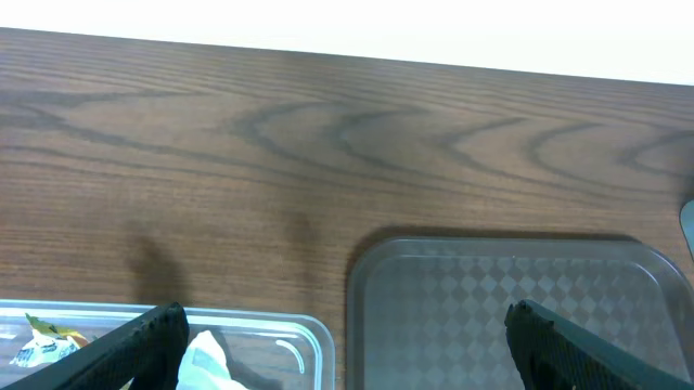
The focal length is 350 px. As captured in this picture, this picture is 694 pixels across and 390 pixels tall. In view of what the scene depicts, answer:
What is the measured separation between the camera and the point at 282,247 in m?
0.30

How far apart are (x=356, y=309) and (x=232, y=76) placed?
0.27 meters

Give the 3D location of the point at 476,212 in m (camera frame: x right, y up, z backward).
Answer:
(0.119, -0.016, -0.332)

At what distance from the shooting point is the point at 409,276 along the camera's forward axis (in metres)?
0.30

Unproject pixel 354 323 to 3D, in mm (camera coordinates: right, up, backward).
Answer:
(3, -103, -285)

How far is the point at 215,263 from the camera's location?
0.30 metres

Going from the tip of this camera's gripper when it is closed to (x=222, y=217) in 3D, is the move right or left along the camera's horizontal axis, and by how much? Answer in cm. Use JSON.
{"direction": "left", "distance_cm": 11.2}

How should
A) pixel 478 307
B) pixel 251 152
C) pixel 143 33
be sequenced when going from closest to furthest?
pixel 478 307
pixel 251 152
pixel 143 33

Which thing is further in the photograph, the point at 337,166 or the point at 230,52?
the point at 230,52

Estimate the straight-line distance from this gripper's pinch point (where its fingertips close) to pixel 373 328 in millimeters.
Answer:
204

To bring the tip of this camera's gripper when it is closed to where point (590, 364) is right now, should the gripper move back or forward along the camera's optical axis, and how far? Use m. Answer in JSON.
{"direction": "back", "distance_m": 0.030}

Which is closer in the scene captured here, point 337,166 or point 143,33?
point 337,166

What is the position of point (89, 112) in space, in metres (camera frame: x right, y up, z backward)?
(-0.254, 0.082, -0.340)

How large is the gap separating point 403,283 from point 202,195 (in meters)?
0.20

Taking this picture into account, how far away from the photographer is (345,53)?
1.280 feet

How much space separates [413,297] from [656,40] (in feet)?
1.19

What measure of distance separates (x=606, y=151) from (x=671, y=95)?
5.13 inches

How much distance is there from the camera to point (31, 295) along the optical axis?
0.28 metres

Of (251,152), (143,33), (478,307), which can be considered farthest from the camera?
(143,33)

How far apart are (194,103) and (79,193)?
131 millimetres

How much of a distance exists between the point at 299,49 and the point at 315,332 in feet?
0.96

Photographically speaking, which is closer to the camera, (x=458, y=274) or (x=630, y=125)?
(x=458, y=274)

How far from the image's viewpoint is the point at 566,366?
7.2 cm

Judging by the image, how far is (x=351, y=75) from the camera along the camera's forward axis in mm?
382

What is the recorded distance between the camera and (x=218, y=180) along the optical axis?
32.4 cm

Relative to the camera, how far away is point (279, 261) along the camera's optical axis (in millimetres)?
301

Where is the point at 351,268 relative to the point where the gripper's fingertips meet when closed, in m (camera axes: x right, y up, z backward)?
(0.002, -0.029, -0.209)
